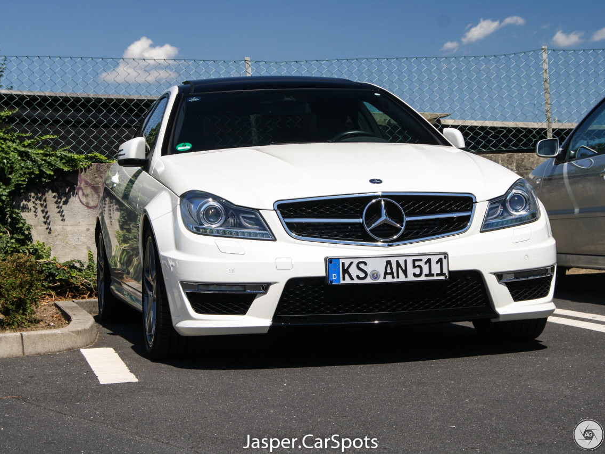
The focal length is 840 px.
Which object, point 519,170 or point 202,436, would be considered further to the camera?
point 519,170

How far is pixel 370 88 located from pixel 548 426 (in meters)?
3.45

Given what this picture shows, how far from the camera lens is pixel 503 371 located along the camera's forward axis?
13.2 feet

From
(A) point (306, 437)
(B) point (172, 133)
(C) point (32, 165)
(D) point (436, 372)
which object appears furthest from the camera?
(C) point (32, 165)

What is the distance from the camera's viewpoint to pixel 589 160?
6.57 meters

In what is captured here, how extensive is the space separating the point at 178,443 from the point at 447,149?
284cm

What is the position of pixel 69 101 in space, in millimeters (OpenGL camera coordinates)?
(-2315, 1247, -8329)

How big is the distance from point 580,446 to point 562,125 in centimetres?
689

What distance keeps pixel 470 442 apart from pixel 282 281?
140 centimetres

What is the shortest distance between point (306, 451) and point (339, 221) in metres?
1.49

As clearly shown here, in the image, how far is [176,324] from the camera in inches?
165

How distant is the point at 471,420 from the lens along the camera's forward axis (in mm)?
3150

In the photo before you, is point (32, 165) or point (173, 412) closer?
point (173, 412)

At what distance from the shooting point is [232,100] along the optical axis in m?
5.47

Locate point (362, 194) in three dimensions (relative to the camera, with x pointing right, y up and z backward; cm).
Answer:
(30, 16, -413)

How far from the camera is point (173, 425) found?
3.22 m

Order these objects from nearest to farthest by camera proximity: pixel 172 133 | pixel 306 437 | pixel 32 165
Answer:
pixel 306 437
pixel 172 133
pixel 32 165

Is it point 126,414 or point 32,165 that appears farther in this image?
point 32,165

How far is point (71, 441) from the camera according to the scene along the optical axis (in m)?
3.06

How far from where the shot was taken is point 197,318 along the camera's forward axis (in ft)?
13.5

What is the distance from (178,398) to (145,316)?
3.88 feet

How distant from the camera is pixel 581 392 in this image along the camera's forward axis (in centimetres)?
352

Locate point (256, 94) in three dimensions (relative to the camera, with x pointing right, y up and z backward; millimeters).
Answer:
(-308, 882, -5570)
